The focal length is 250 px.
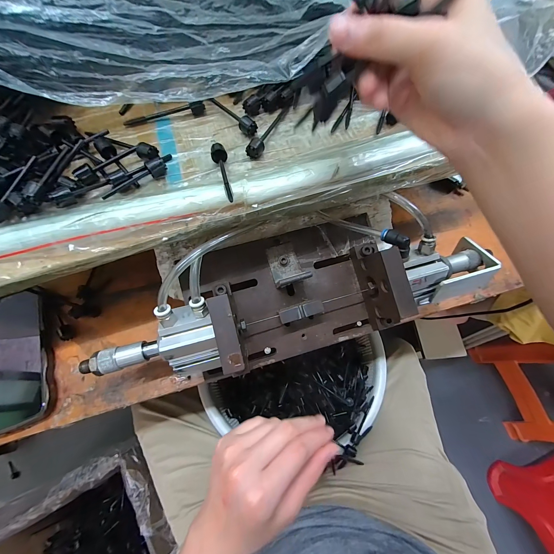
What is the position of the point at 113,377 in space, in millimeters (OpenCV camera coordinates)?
(-196, 120, 302)

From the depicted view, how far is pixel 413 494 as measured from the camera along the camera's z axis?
358mm

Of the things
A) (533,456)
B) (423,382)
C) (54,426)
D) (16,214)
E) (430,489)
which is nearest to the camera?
(16,214)

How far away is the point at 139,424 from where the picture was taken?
43.9 cm

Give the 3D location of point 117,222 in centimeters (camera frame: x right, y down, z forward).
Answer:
(-13.4, -4.6, 21.2)

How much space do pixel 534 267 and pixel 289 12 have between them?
322 mm

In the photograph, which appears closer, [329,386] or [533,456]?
[329,386]

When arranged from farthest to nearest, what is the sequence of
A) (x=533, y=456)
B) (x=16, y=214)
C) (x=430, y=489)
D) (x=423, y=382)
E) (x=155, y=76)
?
1. (x=533, y=456)
2. (x=423, y=382)
3. (x=430, y=489)
4. (x=155, y=76)
5. (x=16, y=214)

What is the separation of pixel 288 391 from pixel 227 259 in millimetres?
248

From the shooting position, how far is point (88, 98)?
23.6 cm

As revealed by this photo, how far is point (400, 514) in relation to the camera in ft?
1.135

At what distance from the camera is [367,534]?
283 mm

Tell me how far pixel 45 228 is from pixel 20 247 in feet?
0.088

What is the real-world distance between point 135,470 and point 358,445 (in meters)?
0.427

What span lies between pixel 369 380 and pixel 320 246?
327 mm

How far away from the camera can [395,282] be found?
246mm

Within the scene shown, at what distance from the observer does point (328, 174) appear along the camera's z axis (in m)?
0.235

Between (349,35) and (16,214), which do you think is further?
(16,214)

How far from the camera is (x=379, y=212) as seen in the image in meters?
0.349

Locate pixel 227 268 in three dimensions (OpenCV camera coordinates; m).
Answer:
(-0.060, -0.010, 0.302)

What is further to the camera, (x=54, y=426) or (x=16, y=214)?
(x=54, y=426)

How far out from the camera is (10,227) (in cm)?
21.1

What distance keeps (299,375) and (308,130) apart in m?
0.349
